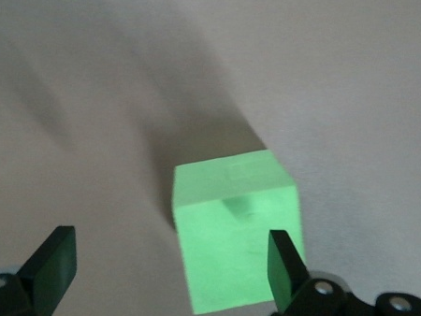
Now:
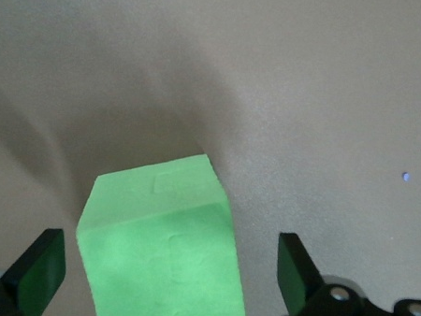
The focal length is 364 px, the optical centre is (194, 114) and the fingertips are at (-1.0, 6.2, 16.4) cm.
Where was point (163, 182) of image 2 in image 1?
[236, 171]
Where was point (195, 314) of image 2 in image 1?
[266, 280]
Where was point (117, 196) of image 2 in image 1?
[199, 181]
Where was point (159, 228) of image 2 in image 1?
[239, 207]
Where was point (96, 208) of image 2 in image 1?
[184, 189]
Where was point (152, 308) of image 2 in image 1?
[231, 272]
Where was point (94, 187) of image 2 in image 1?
[177, 174]
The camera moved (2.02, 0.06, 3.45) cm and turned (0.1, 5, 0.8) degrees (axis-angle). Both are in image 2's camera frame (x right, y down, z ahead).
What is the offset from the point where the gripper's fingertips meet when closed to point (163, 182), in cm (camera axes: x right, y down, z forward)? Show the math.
Match in image 1: (236, 171)
Lens distortion: small
With the camera's turn undone = (236, 171) rotated by (-0.1, -5, -0.8) degrees = (205, 171)
Parallax in x = 205 - 163 = 42 px
Pixels from centre = 205 - 194 = 11 px
Depth = (focal length × move right - pixels from centre × move ahead) / parallax = (364 × 2.02 - 11 × 3.45) / 42 = (735.28 - 37.95) / 42 = 697.33 / 42 = 16.6 cm
Right of the camera = (x - centre x) × depth / focal length = (163 - 194) × 16.6 / 364 = -1.4 cm
Down from the camera = (y - centre y) × depth / focal length = (182 - 114) × 16.6 / 364 = 3.1 cm
Offset = (right, down, depth) - fingertips = (-1.4, 3.1, 16.6) - (-1.0, 6.2, 16.4) = (-0.4, -3.1, 0.2) cm
Between the fingers? no
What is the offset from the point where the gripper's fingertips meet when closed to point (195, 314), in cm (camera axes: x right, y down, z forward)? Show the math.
Match in image 1: (266, 280)
Lens distortion: small
With the camera's turn undone = (266, 280) rotated by (-0.1, -5, -0.8) degrees = (236, 278)
Parallax in x = 236 - 195 = 41 px
Pixels from centre = 236 - 194 = 42 px
Depth = (focal length × move right - pixels from centre × move ahead) / parallax = (364 × 2.02 - 42 × 3.45) / 41 = (735.28 - 144.9) / 41 = 590.38 / 41 = 14.4 cm
Right of the camera = (x - centre x) × depth / focal length = (195 - 194) × 14.4 / 364 = 0.0 cm
Down from the camera = (y - centre y) × depth / focal length = (314 - 114) × 14.4 / 364 = 7.9 cm
Offset = (right, down, depth) - fingertips = (0.0, 7.9, 14.4) - (-1.0, 6.2, 16.4) = (1.0, 1.7, -2.0) cm
Between the fingers? maybe
